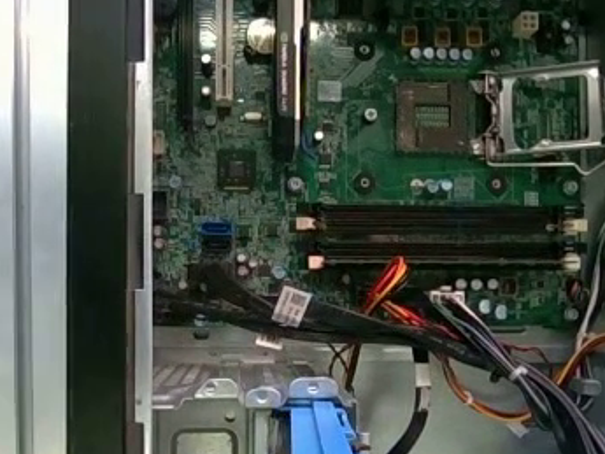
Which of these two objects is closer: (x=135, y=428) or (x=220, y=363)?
(x=135, y=428)

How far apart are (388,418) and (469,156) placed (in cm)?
15.6

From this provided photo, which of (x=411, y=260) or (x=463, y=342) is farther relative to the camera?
(x=411, y=260)

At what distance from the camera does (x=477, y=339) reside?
0.33 m

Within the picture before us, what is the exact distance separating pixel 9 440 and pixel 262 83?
24.6cm

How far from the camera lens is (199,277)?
13.58 inches

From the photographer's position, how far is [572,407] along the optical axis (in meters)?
0.33

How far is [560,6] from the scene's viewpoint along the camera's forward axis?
1.354ft

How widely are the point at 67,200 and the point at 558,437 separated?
0.24 m

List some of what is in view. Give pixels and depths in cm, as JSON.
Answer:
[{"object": "cage floor", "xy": [218, 453], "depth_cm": 38.5}]

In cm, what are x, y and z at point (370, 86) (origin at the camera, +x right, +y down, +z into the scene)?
(3.8, -7.8, 39.9)

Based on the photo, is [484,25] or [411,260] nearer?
[411,260]

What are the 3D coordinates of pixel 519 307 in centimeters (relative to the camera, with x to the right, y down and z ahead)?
(12.3, 4.6, 39.5)

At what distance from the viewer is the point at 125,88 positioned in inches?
8.99

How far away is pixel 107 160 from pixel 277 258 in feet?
0.56

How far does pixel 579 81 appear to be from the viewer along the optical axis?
396 millimetres

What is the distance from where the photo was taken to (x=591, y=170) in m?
0.39

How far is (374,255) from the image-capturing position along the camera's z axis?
378 mm
